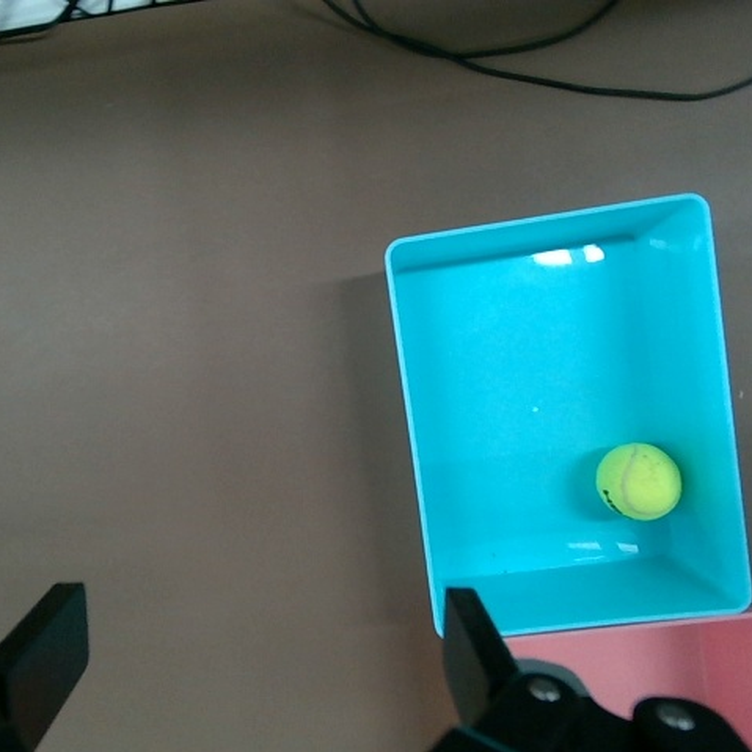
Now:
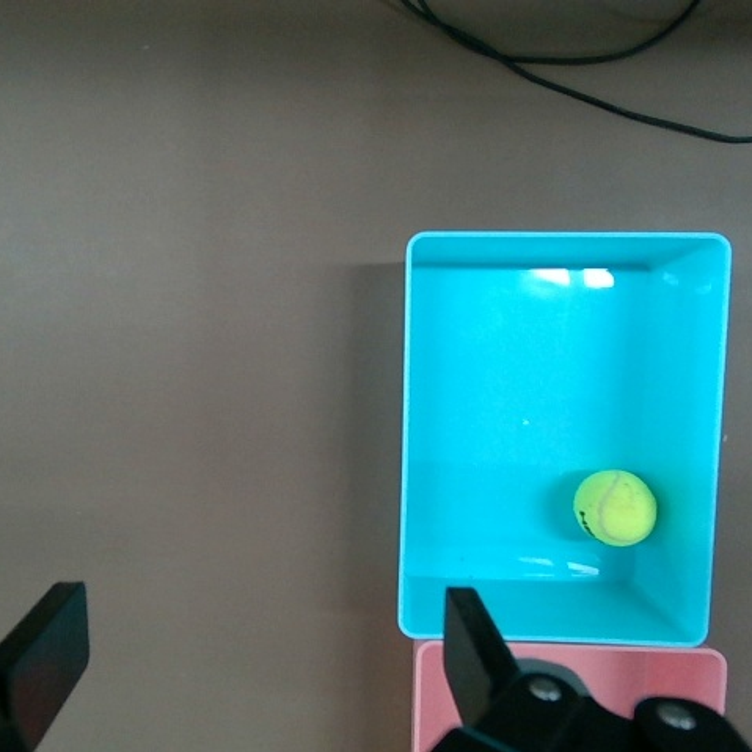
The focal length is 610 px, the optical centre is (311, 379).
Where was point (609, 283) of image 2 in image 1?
[599, 257]
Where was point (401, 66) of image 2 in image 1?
[356, 81]
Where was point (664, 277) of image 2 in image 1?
[651, 243]
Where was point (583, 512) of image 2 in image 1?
[606, 491]
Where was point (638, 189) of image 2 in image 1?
[609, 161]
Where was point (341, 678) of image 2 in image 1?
[391, 692]
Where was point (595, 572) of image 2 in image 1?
[635, 549]
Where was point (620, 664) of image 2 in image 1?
[674, 639]
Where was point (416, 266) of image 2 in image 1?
[398, 272]
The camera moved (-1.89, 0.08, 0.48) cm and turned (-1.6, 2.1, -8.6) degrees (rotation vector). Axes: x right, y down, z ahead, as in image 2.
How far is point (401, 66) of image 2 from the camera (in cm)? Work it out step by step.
Same point in image 1: (356, 81)
Lens distortion: small
With the camera's turn undone = (356, 81) rotated by (1.6, -2.1, 8.6) degrees = (380, 69)
Disparity in x = 380 − 401 = -21 px
Pixels from centre = 380 − 311 = 69 px
Depth = (focal length × move right − pixels from centre × move ahead) ÷ disparity = (610 × (-1.89) − 69 × 0.48) ÷ (-21) = (-1152.9 − 33.12) ÷ (-21) = -1186.02 ÷ (-21) = 56.5 cm
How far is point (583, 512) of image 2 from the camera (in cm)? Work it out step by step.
Same point in image 1: (606, 491)
Lens distortion: small
With the camera's turn undone = (606, 491) rotated by (1.6, -2.1, 8.6) degrees = (559, 512)
Disparity in x = 559 − 583 = -24 px
Pixels from centre = 559 − 311 = 248 px
Depth = (focal length × move right − pixels from centre × move ahead) ÷ disparity = (610 × (-1.89) − 248 × 0.48) ÷ (-24) = (-1152.9 − 119.04) ÷ (-24) = -1271.94 ÷ (-24) = 53.0 cm
